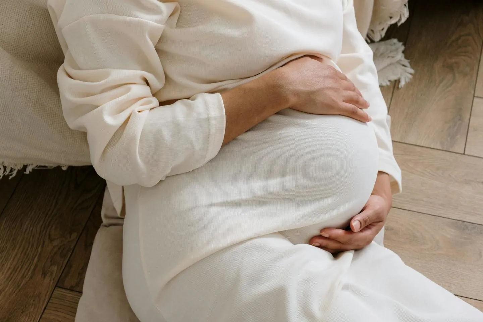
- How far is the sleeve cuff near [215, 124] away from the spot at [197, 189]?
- 12 cm.
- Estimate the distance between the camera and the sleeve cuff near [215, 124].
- 121 cm.
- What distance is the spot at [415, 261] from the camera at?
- 162 cm.
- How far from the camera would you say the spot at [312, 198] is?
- 125 cm.
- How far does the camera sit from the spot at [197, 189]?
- 123 cm.
